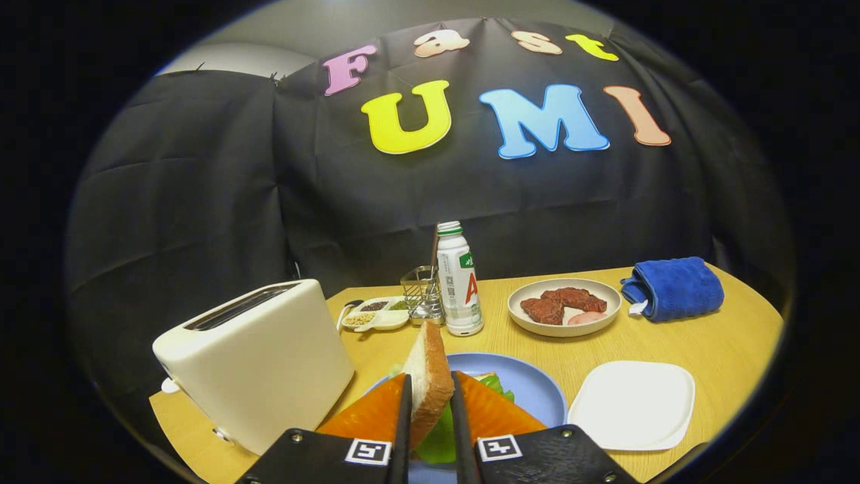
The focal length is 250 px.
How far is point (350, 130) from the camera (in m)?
0.72
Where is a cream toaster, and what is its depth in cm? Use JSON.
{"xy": [254, 356], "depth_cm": 15.4}
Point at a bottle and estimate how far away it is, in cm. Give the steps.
Location: (454, 257)
Edge pixels: (439, 281), (475, 275)
Size in pixels = sqrt((475 - 439)^2 + (281 - 275)^2) = 36 px
Real size ≈ 5.6 cm
Depth = focal length * real size / size in pixels = 250 * 5.6 / 36 = 38.9 cm
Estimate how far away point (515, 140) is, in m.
0.58
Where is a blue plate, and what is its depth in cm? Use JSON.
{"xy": [538, 397], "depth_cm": 19.9}
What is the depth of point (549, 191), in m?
0.59
